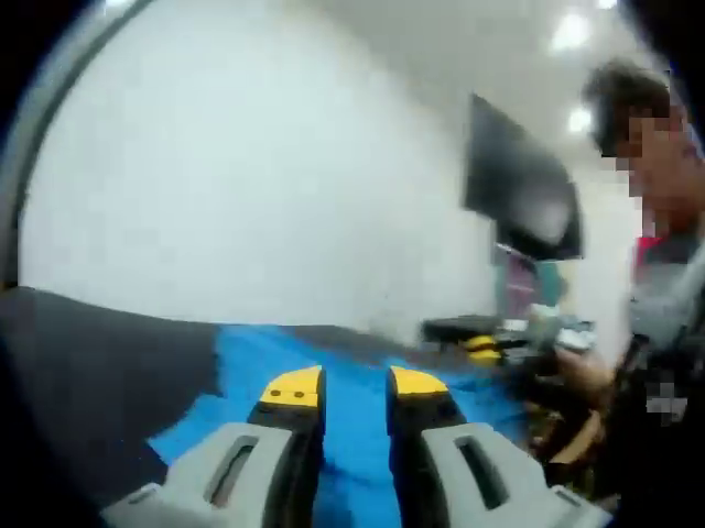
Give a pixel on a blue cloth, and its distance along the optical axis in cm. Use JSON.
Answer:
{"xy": [259, 352], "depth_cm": 44.3}

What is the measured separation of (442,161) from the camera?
5.299ft

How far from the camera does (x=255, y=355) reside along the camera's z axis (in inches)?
16.39

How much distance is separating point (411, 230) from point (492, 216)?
0.74 metres

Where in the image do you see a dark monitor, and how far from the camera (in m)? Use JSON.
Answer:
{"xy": [518, 198], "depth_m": 0.569}

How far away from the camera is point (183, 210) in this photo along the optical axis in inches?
19.67

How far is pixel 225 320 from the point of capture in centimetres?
60.5

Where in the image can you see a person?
[661, 286]

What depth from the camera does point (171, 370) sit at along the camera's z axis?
0.24m

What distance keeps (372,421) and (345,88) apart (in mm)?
1261

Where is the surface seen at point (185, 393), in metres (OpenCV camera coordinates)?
(-0.218, 0.162, 0.201)

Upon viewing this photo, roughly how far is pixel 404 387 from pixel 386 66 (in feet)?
5.78

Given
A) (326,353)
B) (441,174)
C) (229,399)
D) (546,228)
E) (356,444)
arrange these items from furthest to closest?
(441,174) > (546,228) > (326,353) > (229,399) > (356,444)

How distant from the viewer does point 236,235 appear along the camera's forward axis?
0.63m

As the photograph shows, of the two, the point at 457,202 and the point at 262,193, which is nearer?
the point at 262,193

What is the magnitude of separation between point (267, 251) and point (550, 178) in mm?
1009

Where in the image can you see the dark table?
(99, 352)

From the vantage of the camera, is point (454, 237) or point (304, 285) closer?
point (304, 285)

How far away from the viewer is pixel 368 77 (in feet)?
3.36

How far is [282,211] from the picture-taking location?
29.17 inches

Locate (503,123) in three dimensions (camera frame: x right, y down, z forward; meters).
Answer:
(0.453, -0.438, 0.519)
